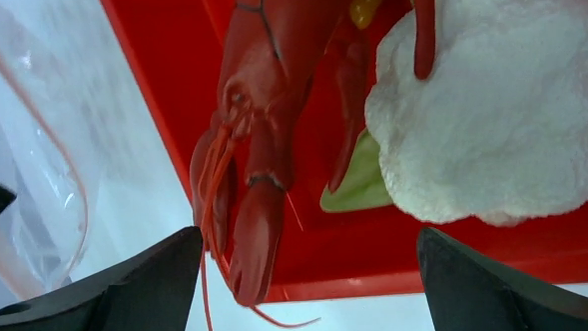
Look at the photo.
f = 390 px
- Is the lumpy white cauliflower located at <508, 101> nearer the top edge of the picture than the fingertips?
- Yes.
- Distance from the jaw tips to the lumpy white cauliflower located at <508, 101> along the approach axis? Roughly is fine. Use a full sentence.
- The approach depth from the fingertips to the lumpy white cauliflower located at <508, 101> is about 3 cm.
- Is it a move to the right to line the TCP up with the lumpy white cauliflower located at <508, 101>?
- yes
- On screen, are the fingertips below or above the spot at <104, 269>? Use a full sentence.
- In the frame, the fingertips are above the spot at <104, 269>.
